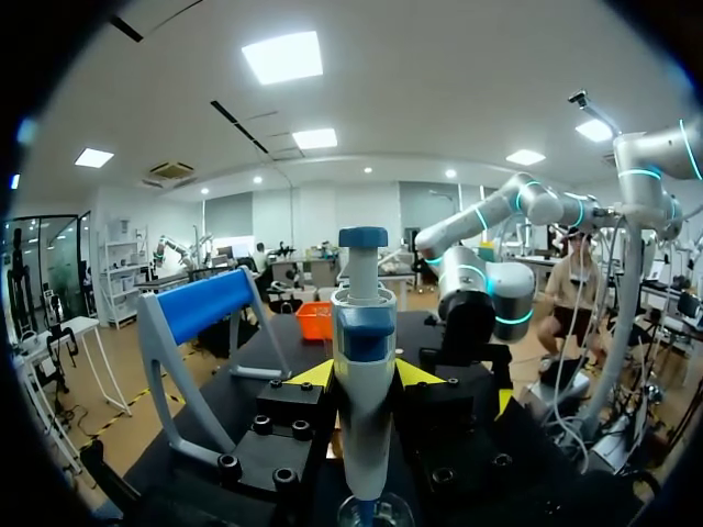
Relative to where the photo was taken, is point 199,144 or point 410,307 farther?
point 410,307

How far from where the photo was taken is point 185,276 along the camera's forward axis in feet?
8.971

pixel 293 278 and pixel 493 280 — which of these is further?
pixel 293 278

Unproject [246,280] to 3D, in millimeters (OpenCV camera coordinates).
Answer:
(-242, 13, 450)

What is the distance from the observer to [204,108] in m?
1.525

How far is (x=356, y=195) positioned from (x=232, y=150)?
316.8cm

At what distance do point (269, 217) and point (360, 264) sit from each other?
19.432 ft

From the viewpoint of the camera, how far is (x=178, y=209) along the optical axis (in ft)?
14.398

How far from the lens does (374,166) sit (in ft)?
13.861

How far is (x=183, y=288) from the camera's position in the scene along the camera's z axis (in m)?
0.250

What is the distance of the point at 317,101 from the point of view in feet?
6.508

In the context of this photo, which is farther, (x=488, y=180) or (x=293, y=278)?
(x=488, y=180)

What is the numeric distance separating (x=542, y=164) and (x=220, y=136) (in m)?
5.634

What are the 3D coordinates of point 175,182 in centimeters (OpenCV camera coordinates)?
(-387.4, -190.2, 340.4)

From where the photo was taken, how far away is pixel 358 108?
7.232ft

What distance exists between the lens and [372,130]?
9.298 feet

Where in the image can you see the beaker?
(376, 512)

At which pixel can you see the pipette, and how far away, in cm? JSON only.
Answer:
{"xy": [363, 363], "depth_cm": 10.6}

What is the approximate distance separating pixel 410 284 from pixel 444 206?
2342 millimetres
